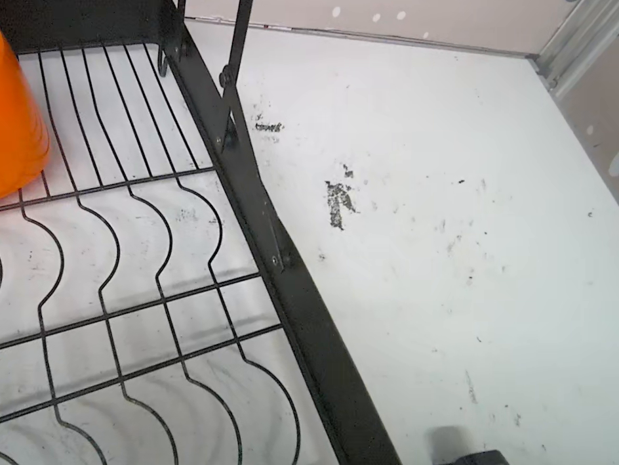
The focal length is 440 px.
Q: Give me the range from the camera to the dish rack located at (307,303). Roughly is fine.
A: The camera is 25 centimeters from the dish rack located at (307,303).
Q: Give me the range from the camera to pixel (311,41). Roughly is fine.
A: The camera is 50 centimeters from pixel (311,41).
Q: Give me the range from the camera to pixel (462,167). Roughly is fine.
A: The camera is 45 centimeters from pixel (462,167).
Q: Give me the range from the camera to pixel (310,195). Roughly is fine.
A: The camera is 38 centimeters from pixel (310,195).
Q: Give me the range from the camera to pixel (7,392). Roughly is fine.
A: The camera is 20 centimeters from pixel (7,392).
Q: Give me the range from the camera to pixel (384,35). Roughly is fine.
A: The camera is 58 centimeters from pixel (384,35).
